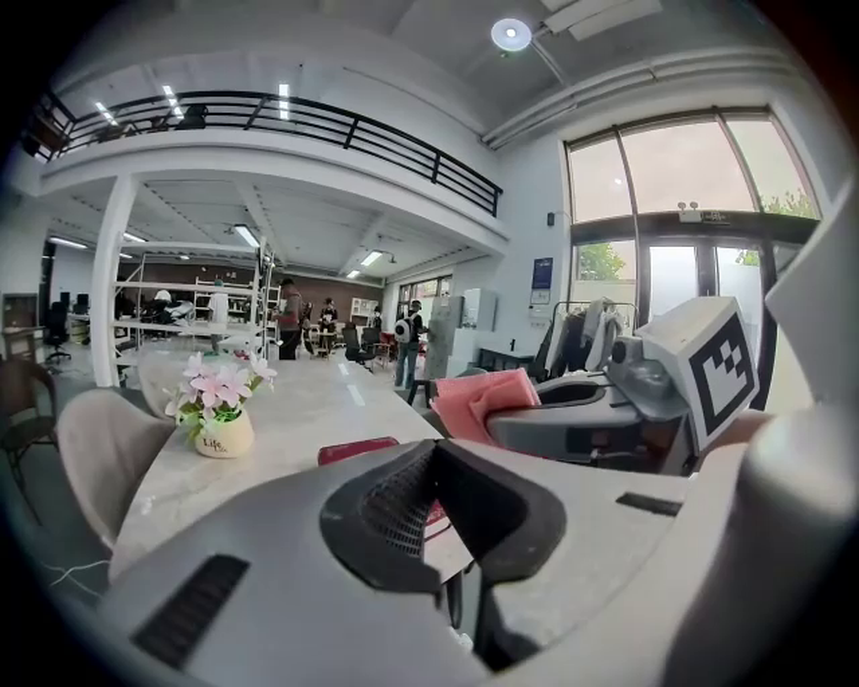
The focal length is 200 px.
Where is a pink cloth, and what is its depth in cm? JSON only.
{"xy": [463, 404], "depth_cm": 15.2}
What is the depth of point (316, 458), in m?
0.35
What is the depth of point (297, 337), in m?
2.70
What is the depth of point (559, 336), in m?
2.13
